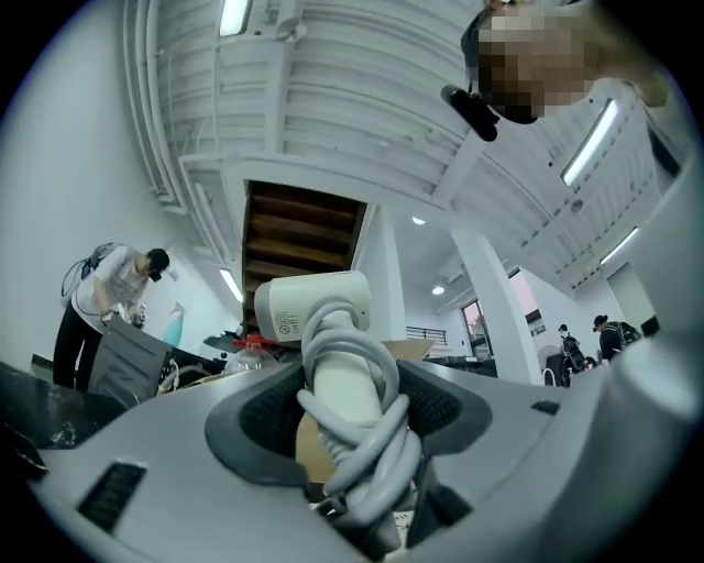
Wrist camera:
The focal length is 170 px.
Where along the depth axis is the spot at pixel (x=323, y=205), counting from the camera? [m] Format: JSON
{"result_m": 1.65}
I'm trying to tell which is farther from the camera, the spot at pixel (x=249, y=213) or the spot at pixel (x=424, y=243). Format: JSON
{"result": "spot at pixel (x=424, y=243)"}
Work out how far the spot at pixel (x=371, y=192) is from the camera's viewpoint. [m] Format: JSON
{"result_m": 1.41}
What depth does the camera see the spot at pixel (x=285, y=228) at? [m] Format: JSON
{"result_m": 1.68}
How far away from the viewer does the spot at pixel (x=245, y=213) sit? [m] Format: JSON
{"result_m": 1.53}
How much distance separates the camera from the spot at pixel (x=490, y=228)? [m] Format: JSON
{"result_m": 1.73}
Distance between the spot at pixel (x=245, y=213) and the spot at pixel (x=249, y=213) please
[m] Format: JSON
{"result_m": 0.04}
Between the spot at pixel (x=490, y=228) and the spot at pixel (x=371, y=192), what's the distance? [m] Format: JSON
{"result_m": 1.65}
